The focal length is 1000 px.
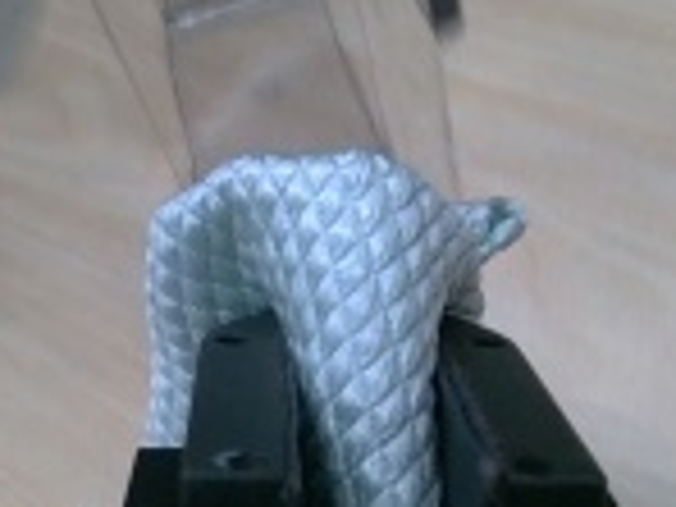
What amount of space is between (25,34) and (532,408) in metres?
0.229

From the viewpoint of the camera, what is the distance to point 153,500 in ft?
0.267

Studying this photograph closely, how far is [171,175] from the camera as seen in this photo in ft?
0.752

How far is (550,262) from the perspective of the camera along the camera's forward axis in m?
0.188

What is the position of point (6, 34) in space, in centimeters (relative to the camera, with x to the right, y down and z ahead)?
(-9.5, -6.2, 28.0)

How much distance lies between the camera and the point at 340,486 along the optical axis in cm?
8.6

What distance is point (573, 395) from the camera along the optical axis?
0.548ft

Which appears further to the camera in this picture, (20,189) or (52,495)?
(20,189)

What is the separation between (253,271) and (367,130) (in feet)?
0.410

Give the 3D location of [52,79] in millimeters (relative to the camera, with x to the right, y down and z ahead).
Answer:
(-78, -47, 268)

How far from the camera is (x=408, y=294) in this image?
0.092 meters

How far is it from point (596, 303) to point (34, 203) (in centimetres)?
13.1

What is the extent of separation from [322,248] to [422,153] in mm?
126

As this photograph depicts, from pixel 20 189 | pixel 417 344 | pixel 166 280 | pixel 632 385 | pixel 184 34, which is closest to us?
pixel 417 344

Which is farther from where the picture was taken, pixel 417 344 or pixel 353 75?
pixel 353 75

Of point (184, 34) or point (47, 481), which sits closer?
point (47, 481)

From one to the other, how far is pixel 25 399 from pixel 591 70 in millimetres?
138

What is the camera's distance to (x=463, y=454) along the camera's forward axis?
8.0cm

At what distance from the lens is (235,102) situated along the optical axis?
24.3 cm

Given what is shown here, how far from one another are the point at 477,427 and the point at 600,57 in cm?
16.3

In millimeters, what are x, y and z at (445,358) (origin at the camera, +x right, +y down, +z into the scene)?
(10, 10, 92)

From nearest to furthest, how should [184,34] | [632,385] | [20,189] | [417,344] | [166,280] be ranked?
[417,344] < [166,280] < [632,385] < [20,189] < [184,34]

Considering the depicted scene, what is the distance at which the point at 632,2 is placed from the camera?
0.777ft
